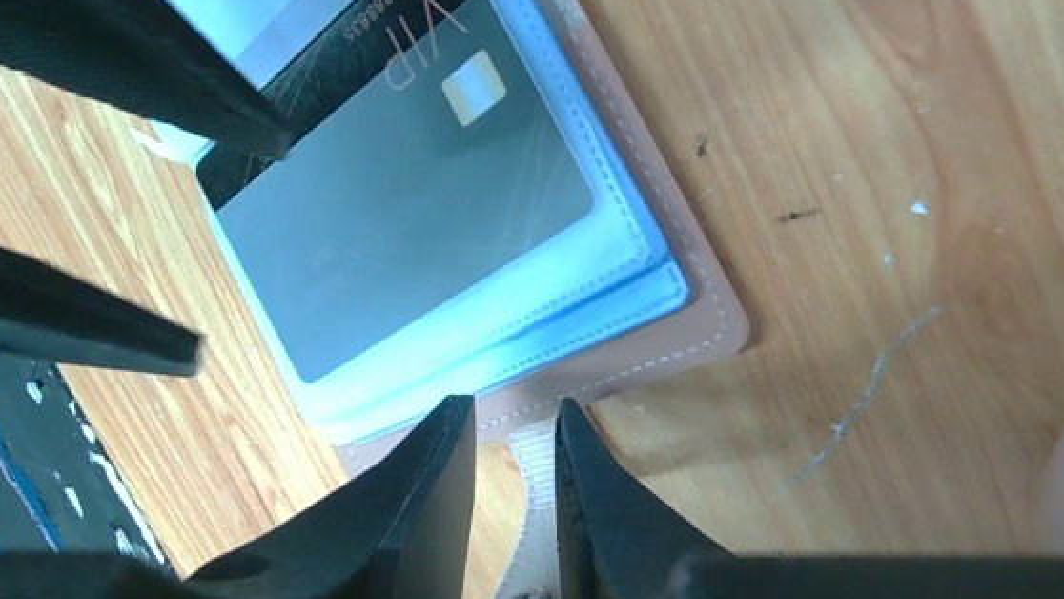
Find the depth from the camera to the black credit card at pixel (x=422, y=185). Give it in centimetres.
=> 14.8 centimetres
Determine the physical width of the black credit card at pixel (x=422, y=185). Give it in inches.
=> 2.1 inches
